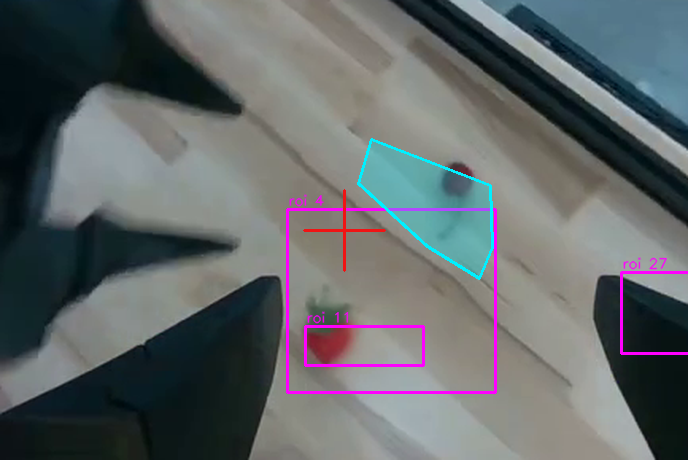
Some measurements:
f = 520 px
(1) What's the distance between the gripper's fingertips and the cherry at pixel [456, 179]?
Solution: ~24.4 cm
